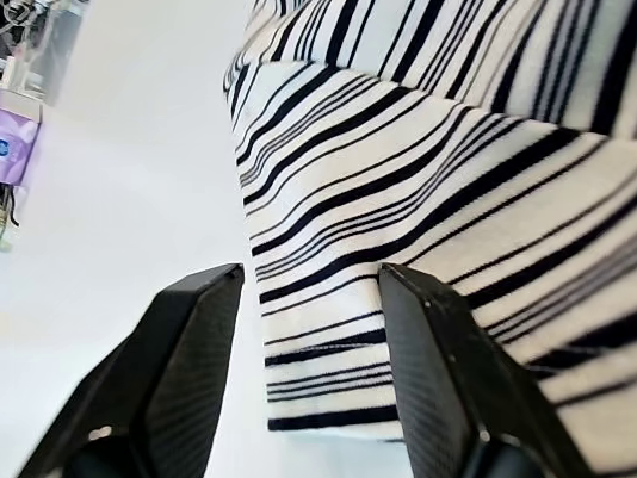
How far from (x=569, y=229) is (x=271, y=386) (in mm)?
96

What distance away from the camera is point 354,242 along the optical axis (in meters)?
0.117

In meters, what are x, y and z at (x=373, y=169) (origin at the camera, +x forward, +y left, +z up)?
(0.119, -0.018, 0.023)

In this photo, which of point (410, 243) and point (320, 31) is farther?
point (320, 31)

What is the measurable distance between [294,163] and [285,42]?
0.057 m

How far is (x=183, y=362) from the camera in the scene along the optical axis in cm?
6.1

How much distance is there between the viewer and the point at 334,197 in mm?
125

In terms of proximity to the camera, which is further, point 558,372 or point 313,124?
point 313,124

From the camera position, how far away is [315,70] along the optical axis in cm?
14.6

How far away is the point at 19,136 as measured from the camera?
53.9 cm

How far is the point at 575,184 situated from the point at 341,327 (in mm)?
71

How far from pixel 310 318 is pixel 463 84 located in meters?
0.084

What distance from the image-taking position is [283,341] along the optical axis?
0.401 ft

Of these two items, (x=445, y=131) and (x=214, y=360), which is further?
(x=445, y=131)

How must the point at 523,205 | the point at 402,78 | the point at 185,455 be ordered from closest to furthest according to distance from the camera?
the point at 185,455
the point at 523,205
the point at 402,78

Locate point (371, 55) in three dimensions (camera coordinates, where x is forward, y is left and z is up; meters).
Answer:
(0.131, -0.019, 0.065)

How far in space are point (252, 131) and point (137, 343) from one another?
11.8 centimetres

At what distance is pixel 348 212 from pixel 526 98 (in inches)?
2.25

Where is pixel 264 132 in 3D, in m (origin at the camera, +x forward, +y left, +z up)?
(0.155, 0.023, 0.044)

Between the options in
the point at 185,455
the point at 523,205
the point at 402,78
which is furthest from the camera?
the point at 402,78

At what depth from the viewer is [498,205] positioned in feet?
0.295

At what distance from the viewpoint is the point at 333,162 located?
130mm

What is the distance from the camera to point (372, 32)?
0.131 m
